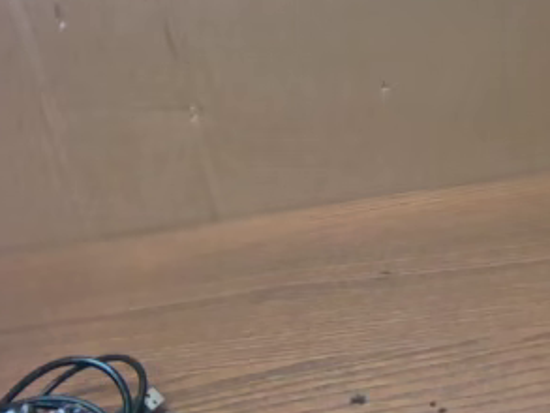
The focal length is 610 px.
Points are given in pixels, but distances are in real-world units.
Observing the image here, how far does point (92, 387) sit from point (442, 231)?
0.308 m

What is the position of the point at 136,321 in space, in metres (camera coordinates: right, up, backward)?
(-0.110, -0.094, -0.512)

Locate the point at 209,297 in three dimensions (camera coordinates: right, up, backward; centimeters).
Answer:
(-5.3, -7.6, -52.0)

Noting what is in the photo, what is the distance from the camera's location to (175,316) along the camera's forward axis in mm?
506

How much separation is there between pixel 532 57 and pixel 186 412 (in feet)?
1.443

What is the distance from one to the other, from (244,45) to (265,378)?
1.079 ft

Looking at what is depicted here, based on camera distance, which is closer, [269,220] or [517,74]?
[517,74]

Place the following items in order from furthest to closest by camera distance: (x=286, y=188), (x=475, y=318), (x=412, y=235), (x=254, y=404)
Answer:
(x=286, y=188) > (x=412, y=235) > (x=475, y=318) > (x=254, y=404)

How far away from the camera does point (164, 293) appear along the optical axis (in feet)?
1.788

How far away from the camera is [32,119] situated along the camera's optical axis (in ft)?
2.152

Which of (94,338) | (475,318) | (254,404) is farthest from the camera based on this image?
(94,338)

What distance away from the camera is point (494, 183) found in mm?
605

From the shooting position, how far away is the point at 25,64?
63.4 centimetres

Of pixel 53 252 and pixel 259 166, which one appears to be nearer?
pixel 259 166

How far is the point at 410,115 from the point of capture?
0.599 metres

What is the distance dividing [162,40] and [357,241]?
0.268 meters

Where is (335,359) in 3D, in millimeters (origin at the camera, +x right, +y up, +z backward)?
(41, -102, -405)

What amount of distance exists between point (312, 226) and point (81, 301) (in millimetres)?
219

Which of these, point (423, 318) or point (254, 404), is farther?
point (423, 318)

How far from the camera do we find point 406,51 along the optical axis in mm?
575

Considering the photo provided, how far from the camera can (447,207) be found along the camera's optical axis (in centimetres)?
57.8

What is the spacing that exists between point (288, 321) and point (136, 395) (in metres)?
0.116

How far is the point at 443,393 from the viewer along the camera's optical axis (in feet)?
1.146
